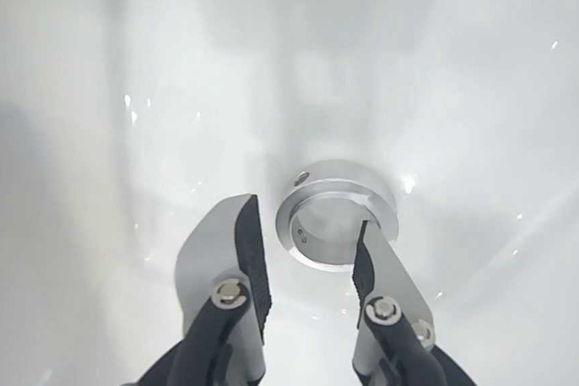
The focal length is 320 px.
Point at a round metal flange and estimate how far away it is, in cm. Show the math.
Location: (330, 197)
Edges: (284, 246), (384, 180)
Size in pixels = sqrt((384 - 284)^2 + (246 - 180)^2) = 120 px
Real size: about 5.0 cm
Depth = focal length * real size / size in pixels = 320 * 5.0 / 120 = 13.3 cm
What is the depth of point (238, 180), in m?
0.138
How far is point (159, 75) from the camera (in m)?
0.113
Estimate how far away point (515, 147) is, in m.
0.115
